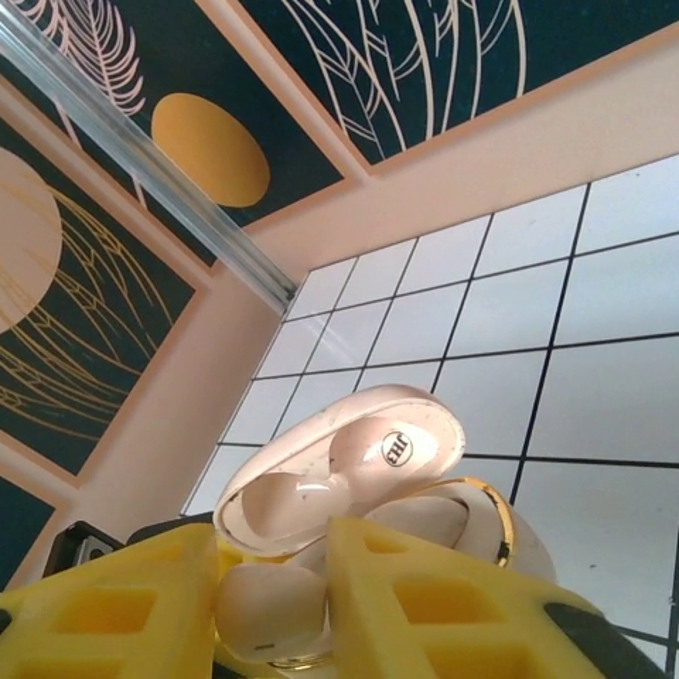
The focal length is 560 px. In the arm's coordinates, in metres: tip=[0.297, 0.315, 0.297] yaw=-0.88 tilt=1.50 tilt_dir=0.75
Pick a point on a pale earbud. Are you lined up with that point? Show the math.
Pale earbud: pixel (270, 604)
Going straight down, the gripper lands at: (272, 551)
Offset right in the image ≈ 0.000 m
Offset up in the image ≈ -0.011 m
Image right, in the arm's axes = (cos(yaw), sin(yaw)) = (cos(-0.88), sin(-0.88)) = (0.637, -0.771)
Image up, in the arm's axes = (-sin(yaw), cos(yaw)) = (0.771, 0.637)
Move = offset right · image right + offset up · image up = 0.000 · (0.637, -0.771) + (-0.011) · (0.771, 0.637) = (-0.008, -0.007) m
New position = tip + move = (0.297, 0.315) + (-0.008, -0.007) = (0.289, 0.308) m
Length of the move = √((-0.008)² + (-0.007)²) = 0.011 m
Lined up (within 0.02 m)? 0.011 < 0.02, so yes
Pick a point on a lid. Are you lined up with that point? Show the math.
Lid: pixel (384, 442)
Going straight down, the gripper lands at: (272, 551)
Offset right in the image ≈ 0.021 m
Offset up in the image ≈ 0.018 m
Image right, in the arm's axes = (cos(yaw), sin(yaw)) = (cos(-0.88), sin(-0.88)) = (0.637, -0.771)
Image up, in the arm's axes = (-sin(yaw), cos(yaw)) = (0.771, 0.637)
Move = offset right · image right + offset up · image up = 0.021 · (0.637, -0.771) + 0.018 · (0.771, 0.637) = (0.027, -0.005) m
New position = tip + move = (0.297, 0.315) + (0.027, -0.005) = (0.324, 0.310) m
Length of the move = √(0.027² + (-0.005)²) = 0.027 m
Lined up (within 0.02 m)? 0.027 ≥ 0.02, so no
